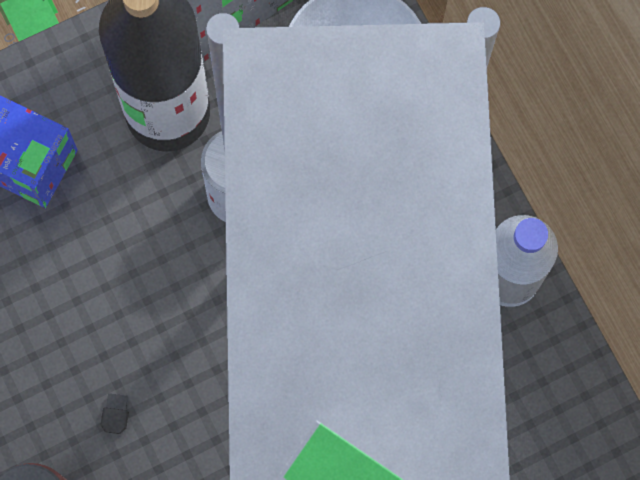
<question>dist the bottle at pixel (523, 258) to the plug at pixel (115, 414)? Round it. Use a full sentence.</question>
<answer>The bottle at pixel (523, 258) and the plug at pixel (115, 414) sit about 0.4 m from each other.</answer>
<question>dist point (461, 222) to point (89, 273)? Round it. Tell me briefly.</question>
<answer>Point (461, 222) and point (89, 273) sit about 0.7 m from each other.</answer>
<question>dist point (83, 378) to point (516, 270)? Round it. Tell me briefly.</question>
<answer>Point (83, 378) and point (516, 270) sit about 0.4 m from each other.</answer>
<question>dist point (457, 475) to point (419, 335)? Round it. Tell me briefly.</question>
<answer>Point (457, 475) and point (419, 335) sit about 0.1 m from each other.</answer>
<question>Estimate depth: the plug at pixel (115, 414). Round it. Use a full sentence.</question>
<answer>The plug at pixel (115, 414) lies at roughly 1.7 m from the camera.</answer>
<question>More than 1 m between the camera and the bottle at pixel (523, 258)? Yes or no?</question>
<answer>yes</answer>
